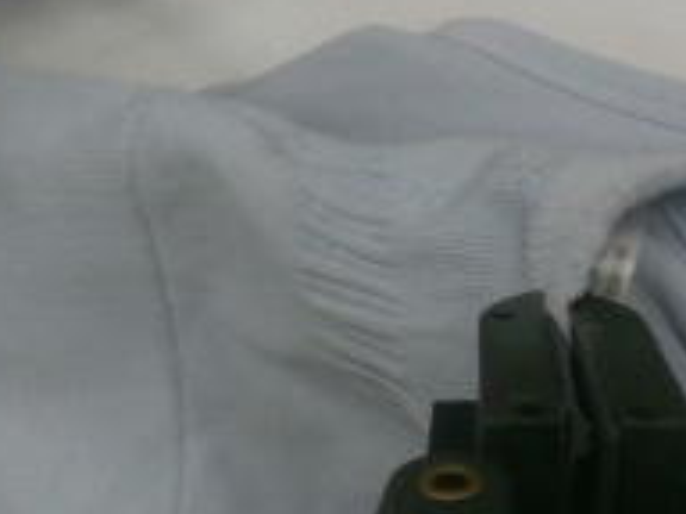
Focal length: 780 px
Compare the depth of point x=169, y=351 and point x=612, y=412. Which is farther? Point x=169, y=351, I'd say.
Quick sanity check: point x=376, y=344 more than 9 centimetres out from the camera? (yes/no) Yes.
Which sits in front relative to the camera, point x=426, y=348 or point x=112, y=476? That's point x=426, y=348.
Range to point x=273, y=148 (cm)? Roughly 17.4 centimetres from the viewpoint.
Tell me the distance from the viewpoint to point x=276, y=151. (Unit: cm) Somewhere near 17.4 centimetres.
